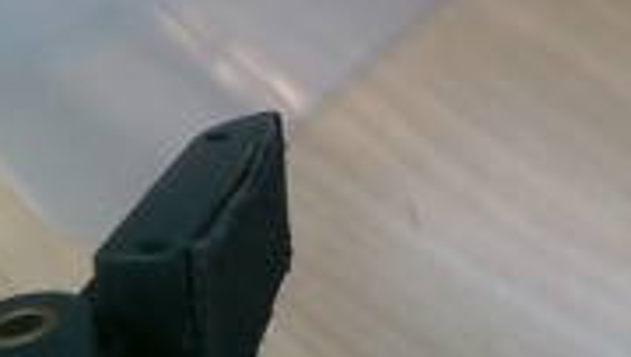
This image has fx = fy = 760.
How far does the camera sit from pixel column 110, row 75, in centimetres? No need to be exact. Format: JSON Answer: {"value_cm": 24}
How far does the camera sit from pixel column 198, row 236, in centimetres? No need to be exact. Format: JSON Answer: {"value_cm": 7}
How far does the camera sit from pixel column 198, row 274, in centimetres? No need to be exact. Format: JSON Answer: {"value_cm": 7}
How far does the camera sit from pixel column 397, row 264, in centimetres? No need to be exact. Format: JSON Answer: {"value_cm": 21}
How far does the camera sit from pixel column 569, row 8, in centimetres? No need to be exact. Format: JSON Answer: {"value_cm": 26}
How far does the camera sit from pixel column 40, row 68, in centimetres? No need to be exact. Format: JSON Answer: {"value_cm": 24}
